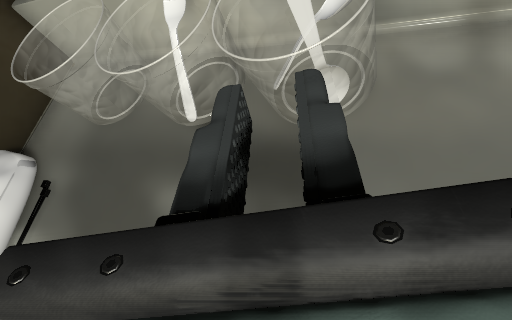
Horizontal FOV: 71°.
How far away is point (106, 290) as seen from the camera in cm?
6.3

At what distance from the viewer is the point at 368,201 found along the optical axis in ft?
0.21

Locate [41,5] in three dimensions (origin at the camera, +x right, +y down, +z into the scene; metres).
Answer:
(-0.263, -0.189, 0.438)

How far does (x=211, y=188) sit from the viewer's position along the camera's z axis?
0.10 meters

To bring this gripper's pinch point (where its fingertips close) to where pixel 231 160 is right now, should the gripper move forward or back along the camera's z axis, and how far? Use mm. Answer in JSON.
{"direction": "back", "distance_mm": 40}

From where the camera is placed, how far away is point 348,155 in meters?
0.10

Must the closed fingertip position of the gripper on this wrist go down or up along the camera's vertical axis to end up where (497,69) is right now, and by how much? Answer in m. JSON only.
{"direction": "up", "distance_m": 0.042}

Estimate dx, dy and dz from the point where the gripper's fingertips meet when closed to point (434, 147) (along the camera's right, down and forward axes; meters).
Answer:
(0.123, 0.017, 0.109)

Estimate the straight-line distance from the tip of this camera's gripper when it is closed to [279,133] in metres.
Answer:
0.17

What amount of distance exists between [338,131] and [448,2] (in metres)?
0.26

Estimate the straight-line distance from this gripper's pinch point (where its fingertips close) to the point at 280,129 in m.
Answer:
0.17

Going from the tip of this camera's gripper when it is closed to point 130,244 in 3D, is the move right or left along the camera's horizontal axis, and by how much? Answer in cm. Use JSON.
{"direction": "left", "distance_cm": 3.2}

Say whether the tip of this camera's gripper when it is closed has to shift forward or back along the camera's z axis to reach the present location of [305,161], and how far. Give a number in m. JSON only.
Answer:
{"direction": "back", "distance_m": 0.053}

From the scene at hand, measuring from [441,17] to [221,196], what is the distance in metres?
0.30

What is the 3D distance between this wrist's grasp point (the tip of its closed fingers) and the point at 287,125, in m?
0.17

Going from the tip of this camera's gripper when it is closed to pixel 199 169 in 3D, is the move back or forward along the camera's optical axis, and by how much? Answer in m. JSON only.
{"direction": "back", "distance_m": 0.045}

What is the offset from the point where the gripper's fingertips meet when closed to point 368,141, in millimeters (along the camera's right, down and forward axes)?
(82, 11, 132)

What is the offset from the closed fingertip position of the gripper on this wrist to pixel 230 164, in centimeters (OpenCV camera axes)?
(-1.5, 2.7, -4.1)

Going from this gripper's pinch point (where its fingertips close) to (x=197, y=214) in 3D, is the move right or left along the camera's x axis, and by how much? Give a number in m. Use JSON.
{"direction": "left", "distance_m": 0.021}

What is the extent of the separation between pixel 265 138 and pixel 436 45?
0.16m
